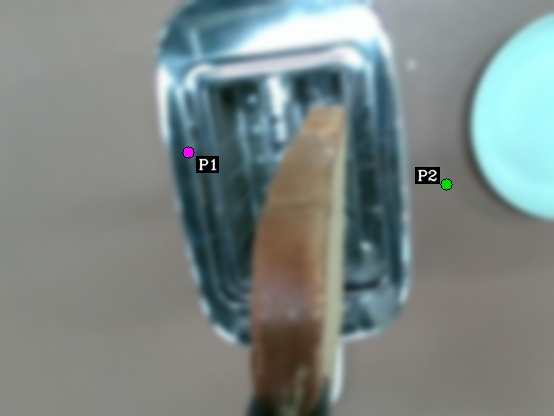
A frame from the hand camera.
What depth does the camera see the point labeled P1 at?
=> about 13.3 inches
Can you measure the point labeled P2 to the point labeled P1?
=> about 11.3 inches
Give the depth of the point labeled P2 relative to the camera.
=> about 20.1 inches
